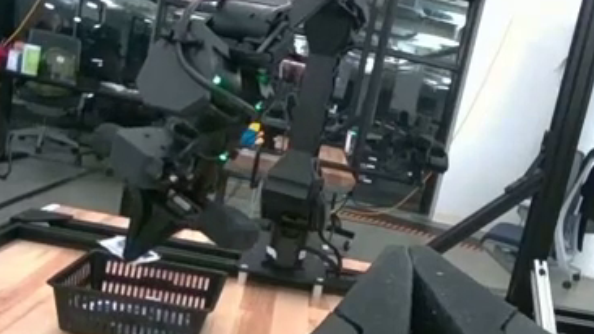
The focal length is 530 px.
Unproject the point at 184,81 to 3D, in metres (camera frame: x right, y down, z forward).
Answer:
(-0.087, -0.067, 0.430)

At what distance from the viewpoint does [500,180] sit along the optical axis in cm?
358.9

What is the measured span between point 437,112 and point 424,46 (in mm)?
479

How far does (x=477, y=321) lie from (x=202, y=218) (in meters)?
0.417

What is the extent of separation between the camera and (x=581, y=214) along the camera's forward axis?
8.924ft

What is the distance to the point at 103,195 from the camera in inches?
141.04

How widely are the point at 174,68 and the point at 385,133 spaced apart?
2262 mm

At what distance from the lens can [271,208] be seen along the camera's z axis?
28.93 inches

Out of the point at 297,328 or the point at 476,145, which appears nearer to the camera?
the point at 297,328

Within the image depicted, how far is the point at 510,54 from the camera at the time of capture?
3.558 meters

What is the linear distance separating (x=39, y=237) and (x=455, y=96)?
3308 millimetres

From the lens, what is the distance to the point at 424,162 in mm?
2009

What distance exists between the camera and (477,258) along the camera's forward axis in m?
3.306

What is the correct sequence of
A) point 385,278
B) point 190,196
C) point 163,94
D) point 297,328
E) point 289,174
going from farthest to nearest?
point 289,174 → point 297,328 → point 190,196 → point 163,94 → point 385,278

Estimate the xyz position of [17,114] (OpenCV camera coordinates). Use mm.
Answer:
(-1846, -348, 3750)

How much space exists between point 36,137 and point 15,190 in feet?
1.371

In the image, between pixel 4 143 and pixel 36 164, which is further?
pixel 36 164

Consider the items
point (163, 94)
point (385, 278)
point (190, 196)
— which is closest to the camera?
point (385, 278)

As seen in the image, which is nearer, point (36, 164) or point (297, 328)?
point (297, 328)

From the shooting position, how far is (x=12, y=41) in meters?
3.729

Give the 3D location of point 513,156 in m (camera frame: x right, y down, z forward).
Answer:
(1.537, -0.076, 3.574)

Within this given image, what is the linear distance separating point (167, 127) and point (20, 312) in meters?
0.246

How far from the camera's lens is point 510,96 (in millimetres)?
3563
